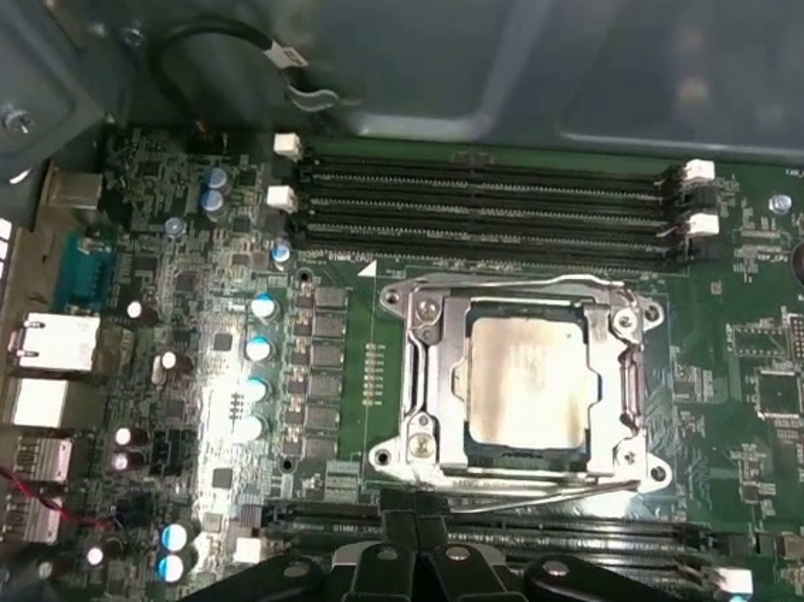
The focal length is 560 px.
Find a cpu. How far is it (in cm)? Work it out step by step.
Location: (531, 381)
Opposite edges: (530, 317), (530, 448)
Size in pixels = 448 - 317 = 131 px
Real size ≈ 4.4 cm
Depth = focal length × real size / size in pixels = 560 × 4.4 / 131 = 18.8 cm
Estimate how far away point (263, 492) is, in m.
0.191
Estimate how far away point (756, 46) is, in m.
0.159
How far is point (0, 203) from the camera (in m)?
0.164
